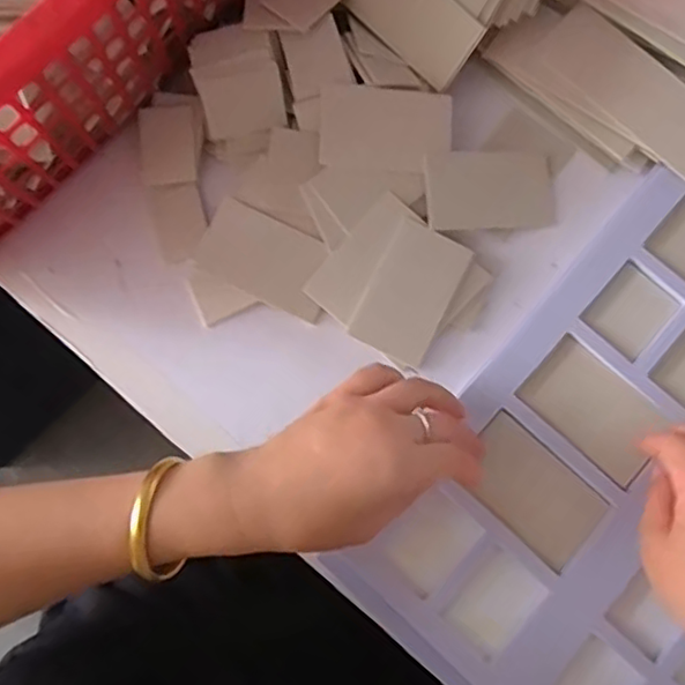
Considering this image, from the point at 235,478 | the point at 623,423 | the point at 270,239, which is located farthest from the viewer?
the point at 270,239

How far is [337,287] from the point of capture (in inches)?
17.91

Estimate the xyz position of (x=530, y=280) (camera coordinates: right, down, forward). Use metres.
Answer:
(0.127, -0.042, 0.457)

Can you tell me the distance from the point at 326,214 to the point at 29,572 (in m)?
0.265

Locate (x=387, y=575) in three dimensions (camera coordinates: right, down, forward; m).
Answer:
(0.028, 0.140, 0.419)

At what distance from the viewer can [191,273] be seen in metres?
0.475

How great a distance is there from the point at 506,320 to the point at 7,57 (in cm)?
31.9

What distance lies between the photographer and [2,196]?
446mm

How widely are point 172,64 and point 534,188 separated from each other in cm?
26.6

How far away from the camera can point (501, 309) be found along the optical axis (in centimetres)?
45.6

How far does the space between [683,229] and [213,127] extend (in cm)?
32.5

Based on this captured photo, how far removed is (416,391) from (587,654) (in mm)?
185

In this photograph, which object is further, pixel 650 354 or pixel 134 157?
pixel 134 157

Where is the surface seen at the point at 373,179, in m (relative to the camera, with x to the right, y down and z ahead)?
(0.021, -0.108, 0.453)

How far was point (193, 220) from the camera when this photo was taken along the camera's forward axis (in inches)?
19.02

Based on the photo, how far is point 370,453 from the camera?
1.160 ft

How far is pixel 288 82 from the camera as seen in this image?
1.507ft

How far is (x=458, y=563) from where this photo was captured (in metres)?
0.417

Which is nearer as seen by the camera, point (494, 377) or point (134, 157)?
point (494, 377)

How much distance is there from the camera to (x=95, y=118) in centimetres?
45.2

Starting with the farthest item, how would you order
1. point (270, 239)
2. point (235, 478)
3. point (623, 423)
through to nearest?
1. point (270, 239)
2. point (623, 423)
3. point (235, 478)

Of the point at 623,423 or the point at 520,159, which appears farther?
the point at 520,159

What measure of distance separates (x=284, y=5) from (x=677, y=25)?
26.1 centimetres
